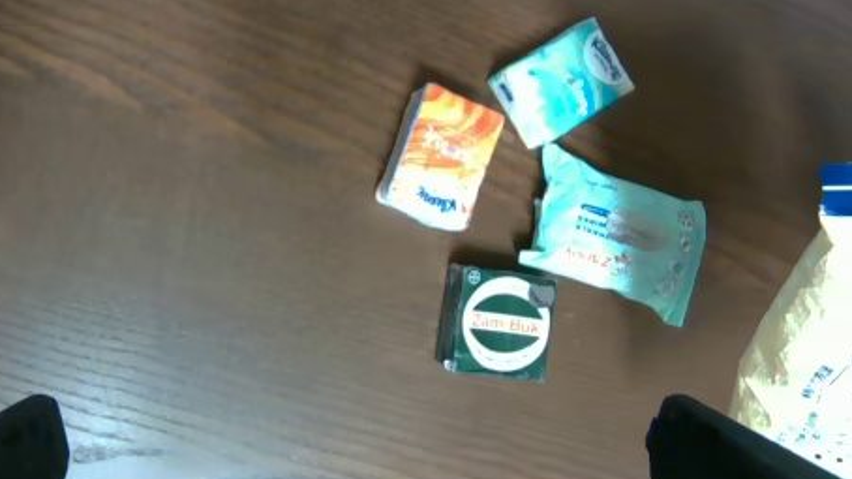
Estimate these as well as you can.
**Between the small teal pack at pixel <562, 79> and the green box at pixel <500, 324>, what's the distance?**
6.0 inches.

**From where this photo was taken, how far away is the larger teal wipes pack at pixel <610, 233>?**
14.5 inches.

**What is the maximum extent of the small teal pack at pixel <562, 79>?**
3.1 inches.

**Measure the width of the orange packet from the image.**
2.3 inches.

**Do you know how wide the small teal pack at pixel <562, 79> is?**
2.1 inches.

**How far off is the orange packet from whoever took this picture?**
13.8 inches.

